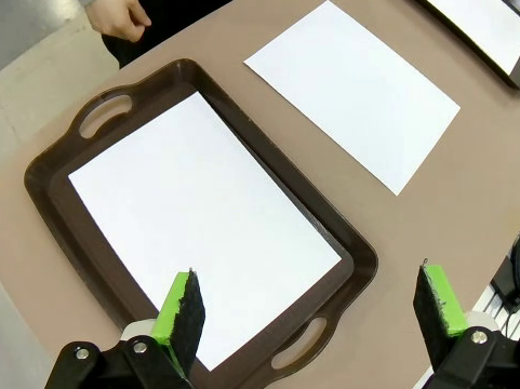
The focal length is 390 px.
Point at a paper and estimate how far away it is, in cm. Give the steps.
Location: (344, 78)
Opposite edges: (288, 29), (429, 152)
Size in pixels = √((429 − 288)² + (152 − 29)²) = 187 px
Physical size ≈ 29.4 cm
Depth = focal length × physical size ÷ size in pixels = 390 × 29.4 ÷ 187 = 61.3 cm
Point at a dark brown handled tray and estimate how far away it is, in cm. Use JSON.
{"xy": [226, 386], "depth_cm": 39.1}
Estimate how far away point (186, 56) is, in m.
0.55
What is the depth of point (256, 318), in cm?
42.9
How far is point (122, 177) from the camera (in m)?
0.46
